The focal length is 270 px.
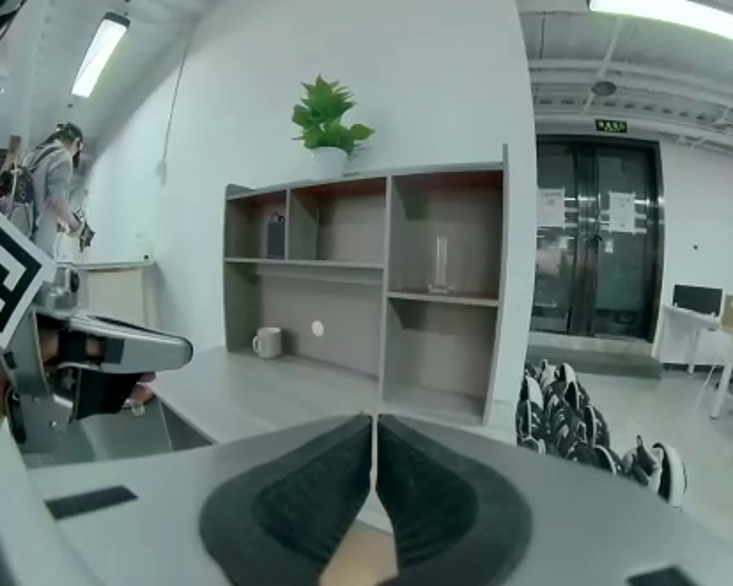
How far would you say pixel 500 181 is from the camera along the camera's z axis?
0.525m

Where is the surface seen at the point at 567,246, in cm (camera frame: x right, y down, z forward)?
(227.7, -51.8, 255.2)

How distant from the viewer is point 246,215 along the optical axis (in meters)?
0.914

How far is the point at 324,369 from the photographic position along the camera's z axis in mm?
816

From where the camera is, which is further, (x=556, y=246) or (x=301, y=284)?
(x=556, y=246)

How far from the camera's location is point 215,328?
1179 millimetres

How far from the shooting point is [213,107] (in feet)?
3.561

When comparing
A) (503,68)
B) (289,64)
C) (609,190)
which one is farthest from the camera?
(609,190)

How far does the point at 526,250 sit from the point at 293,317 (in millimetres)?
751

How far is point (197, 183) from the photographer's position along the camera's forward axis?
1171 mm

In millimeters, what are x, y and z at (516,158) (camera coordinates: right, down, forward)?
(360, -327, 549)

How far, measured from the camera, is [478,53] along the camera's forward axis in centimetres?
54.2

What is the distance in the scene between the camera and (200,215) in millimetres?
1165

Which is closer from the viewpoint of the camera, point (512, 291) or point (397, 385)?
point (512, 291)

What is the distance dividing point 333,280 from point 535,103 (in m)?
3.030

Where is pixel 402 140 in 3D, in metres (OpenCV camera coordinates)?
(0.097, -0.424, 0.677)

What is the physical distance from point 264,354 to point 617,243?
3523 mm

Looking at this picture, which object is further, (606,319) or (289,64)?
(606,319)

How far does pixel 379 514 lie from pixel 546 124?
3.515m

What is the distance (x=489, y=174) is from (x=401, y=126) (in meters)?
0.326

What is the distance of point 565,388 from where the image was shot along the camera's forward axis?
1250 mm

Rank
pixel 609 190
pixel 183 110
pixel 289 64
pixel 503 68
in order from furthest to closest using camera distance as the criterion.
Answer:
1. pixel 609 190
2. pixel 183 110
3. pixel 289 64
4. pixel 503 68

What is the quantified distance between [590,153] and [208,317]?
3.922 meters
